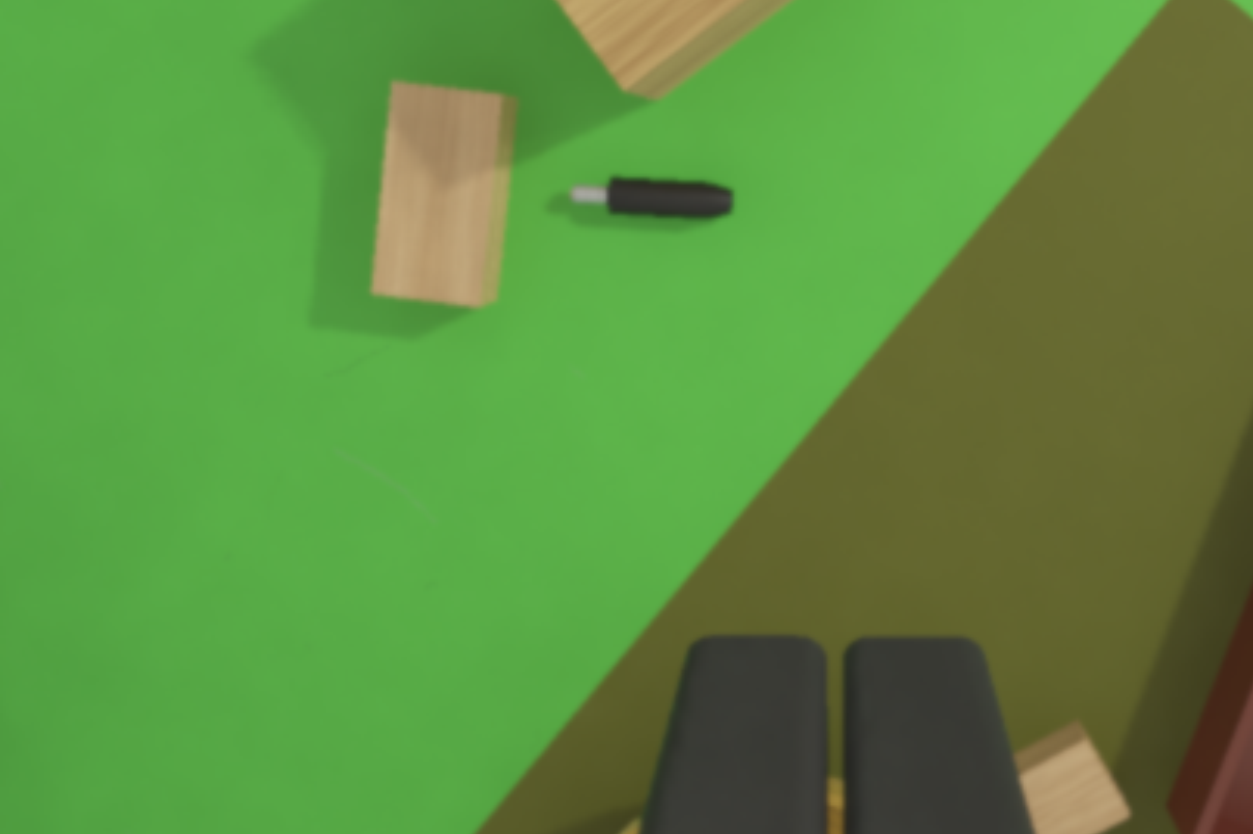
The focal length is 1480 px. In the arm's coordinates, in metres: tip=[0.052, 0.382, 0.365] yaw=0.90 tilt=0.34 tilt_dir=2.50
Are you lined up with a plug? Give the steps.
Plug: pixel (657, 197)
Where the gripper would land: (844, 305)
Gap right in the image ~ -0.052 m
Gap up in the image ~ 0.032 m
Image right, in the arm's axes = (cos(yaw), sin(yaw)) = (cos(0.90), sin(0.90)) = (0.622, 0.783)
Image up, in the arm's axes = (-sin(yaw), cos(yaw)) = (-0.783, 0.622)
Move = gap right * image right + gap up * image up = -0.052 * (0.622, 0.783) + 0.032 * (-0.783, 0.622) = (-0.057, -0.021) m
Goal = tip + move = (0.052, 0.382) + (-0.057, -0.021) = (-0.005, 0.361) m
Length of the move = sqrt((-0.057)**2 + (-0.021)**2) = 0.061 m
Lined up (within 0.02 m)? 0.061 >= 0.02, so no
